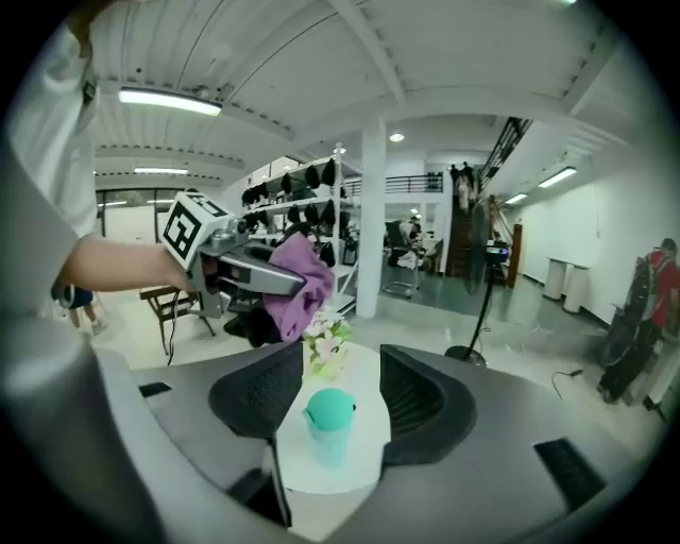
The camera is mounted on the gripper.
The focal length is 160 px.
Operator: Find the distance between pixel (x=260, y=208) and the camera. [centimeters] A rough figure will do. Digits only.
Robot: 224
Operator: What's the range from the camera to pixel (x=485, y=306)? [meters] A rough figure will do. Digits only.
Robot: 1.06
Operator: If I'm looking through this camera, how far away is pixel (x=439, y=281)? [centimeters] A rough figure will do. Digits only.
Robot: 277
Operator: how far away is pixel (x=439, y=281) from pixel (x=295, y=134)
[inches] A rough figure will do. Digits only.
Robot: 147
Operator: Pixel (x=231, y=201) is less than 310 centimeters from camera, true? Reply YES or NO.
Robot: NO
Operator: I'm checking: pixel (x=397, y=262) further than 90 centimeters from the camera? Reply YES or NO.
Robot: YES
